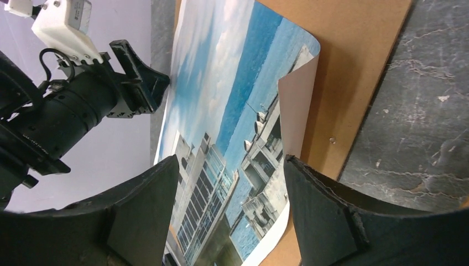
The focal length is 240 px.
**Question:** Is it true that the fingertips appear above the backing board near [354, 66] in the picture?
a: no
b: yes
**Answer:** a: no

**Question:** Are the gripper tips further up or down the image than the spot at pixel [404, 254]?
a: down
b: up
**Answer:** b: up

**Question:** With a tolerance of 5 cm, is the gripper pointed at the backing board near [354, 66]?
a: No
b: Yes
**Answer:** a: No

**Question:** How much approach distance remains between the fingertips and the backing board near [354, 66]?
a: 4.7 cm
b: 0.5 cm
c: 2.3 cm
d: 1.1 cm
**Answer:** a: 4.7 cm

